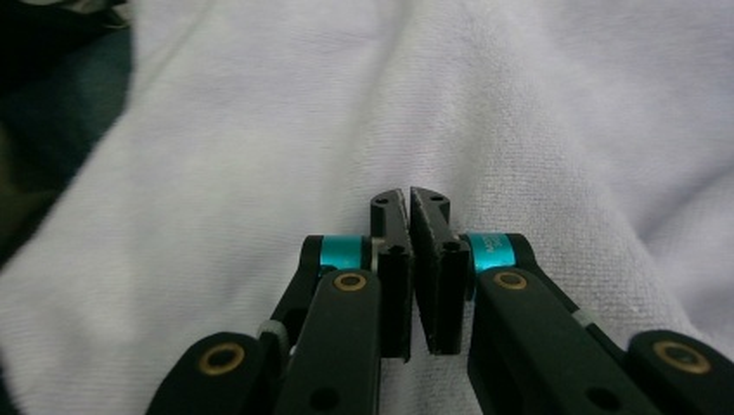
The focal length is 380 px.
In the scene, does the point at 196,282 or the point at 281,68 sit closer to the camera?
the point at 196,282

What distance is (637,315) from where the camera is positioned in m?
0.101

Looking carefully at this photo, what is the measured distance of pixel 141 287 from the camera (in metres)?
0.163

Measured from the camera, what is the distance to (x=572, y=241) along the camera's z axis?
0.125 meters

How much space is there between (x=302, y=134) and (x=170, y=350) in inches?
4.27

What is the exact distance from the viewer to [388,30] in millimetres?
201

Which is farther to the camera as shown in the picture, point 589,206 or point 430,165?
point 430,165

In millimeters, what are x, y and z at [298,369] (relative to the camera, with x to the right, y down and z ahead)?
(-9, 22, 51)

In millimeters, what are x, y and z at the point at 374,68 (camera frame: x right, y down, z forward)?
(4, -70, 190)

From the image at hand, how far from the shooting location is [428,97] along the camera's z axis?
174 mm

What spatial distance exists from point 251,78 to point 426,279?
0.156m

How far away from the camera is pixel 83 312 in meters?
0.159

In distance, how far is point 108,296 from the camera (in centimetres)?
16.2

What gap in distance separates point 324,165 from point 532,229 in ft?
0.307

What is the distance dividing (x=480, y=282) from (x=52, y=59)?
14.92 inches

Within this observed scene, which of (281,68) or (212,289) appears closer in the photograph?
(212,289)

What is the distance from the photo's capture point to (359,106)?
0.599ft

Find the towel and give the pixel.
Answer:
(521, 104)
